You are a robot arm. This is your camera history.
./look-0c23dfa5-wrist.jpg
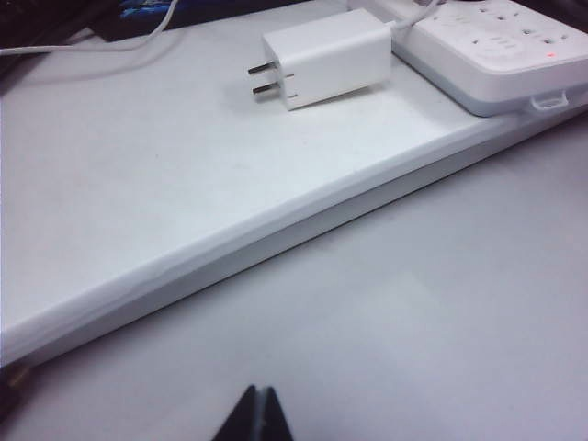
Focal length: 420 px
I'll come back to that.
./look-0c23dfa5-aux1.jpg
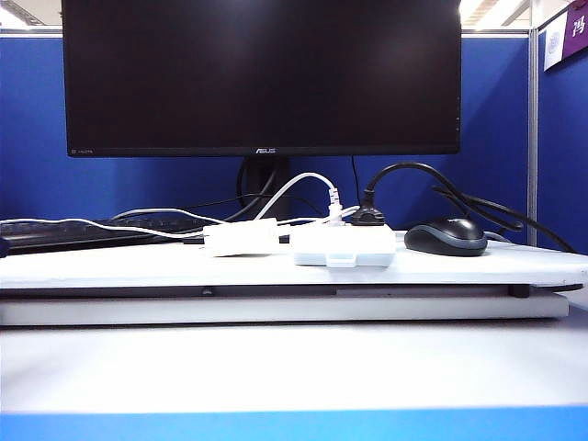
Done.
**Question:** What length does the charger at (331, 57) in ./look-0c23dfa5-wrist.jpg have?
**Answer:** 0.092 m

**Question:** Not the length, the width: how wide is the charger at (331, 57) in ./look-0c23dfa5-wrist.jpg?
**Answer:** 0.048 m

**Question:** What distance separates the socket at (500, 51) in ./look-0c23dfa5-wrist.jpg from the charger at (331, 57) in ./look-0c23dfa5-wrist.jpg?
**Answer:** 0.092 m

